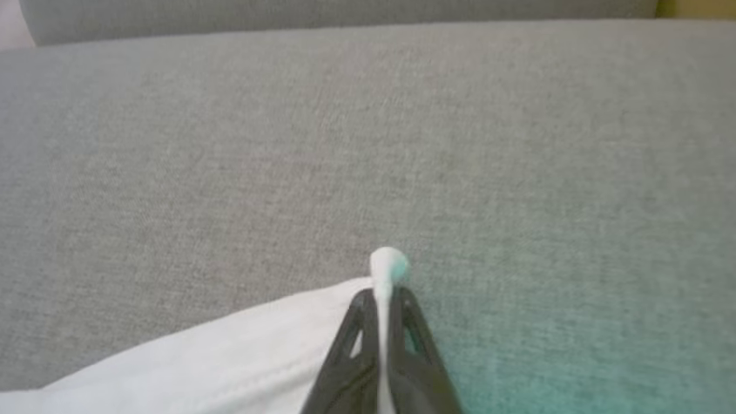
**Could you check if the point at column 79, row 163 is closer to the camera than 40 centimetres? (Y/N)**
Y.

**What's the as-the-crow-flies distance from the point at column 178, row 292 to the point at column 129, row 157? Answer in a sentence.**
As the crow flies, the point at column 178, row 292 to the point at column 129, row 157 is 6.7 centimetres.

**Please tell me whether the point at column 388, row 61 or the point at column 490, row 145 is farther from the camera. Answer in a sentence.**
In terms of distance to the camera, between the point at column 388, row 61 and the point at column 490, row 145 the larger belongs to the point at column 388, row 61.

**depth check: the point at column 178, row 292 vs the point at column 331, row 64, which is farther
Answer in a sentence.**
Of the point at column 178, row 292 and the point at column 331, row 64, the one sitting further away is the point at column 331, row 64.

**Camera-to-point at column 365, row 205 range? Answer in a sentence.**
The estimated depth of the point at column 365, row 205 from the camera is 12.8 centimetres.

